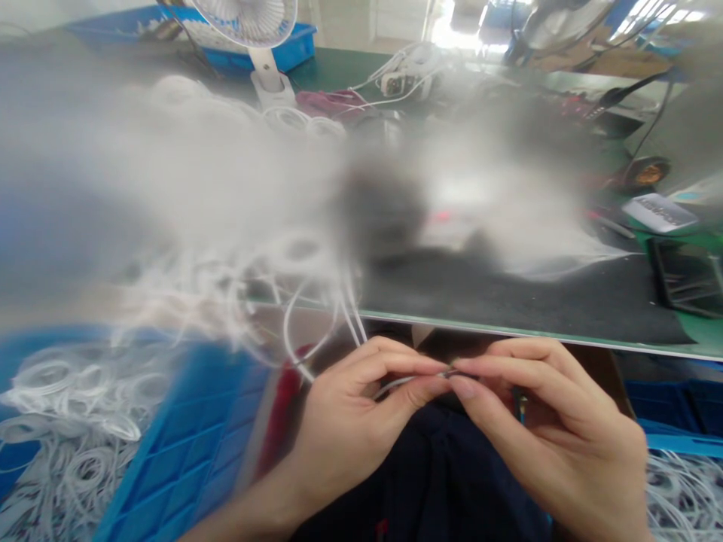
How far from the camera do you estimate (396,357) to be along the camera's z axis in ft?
0.56

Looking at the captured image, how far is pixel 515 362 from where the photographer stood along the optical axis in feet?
0.42

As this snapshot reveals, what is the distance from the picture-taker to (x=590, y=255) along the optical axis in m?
0.32

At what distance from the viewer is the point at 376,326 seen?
1.587 feet

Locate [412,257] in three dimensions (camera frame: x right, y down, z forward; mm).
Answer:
(72, -26, 328)

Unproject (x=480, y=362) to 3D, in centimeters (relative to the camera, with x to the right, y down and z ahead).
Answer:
(7.3, 7.4, 13.7)

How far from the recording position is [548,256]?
1.054 feet

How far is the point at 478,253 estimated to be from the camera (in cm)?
32.6

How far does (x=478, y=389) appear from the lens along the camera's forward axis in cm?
13.4

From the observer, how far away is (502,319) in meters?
0.29

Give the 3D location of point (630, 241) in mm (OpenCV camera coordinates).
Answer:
(432, -64, 339)

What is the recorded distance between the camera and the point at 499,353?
150 millimetres
